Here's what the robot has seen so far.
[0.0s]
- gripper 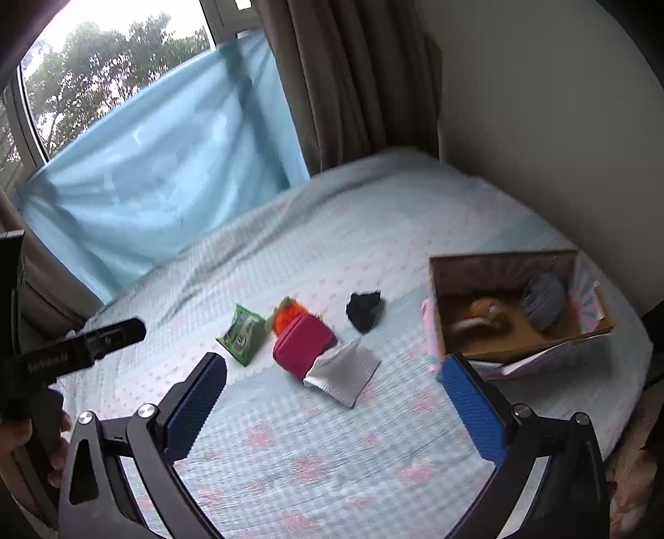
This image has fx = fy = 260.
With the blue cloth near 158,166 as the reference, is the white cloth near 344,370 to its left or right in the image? right
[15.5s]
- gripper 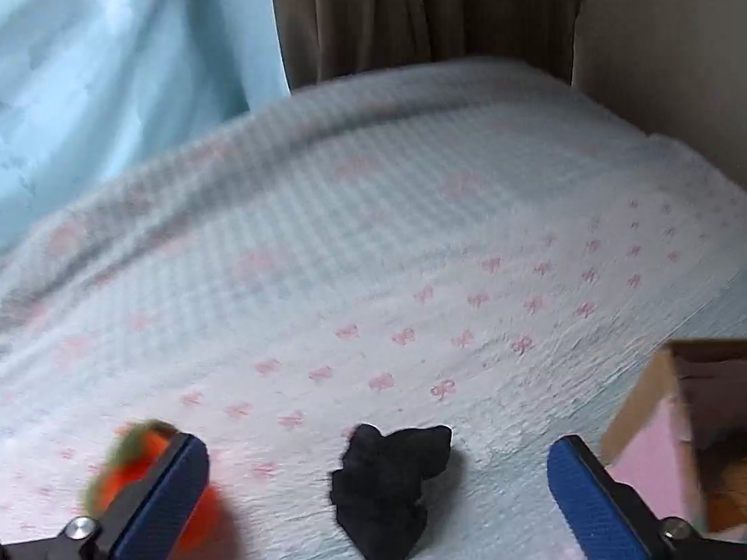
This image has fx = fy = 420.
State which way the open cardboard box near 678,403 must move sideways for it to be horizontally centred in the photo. left
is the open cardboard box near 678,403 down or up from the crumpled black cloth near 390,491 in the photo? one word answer up
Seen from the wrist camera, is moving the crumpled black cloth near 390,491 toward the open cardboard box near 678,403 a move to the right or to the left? right
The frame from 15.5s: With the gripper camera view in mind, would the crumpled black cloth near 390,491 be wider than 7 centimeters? no
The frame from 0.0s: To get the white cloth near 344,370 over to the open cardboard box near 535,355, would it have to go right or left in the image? right
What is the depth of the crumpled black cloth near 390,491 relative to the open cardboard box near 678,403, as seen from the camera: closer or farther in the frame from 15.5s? farther
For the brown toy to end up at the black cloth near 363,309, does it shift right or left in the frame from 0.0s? left
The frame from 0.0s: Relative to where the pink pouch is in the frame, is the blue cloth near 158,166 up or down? up
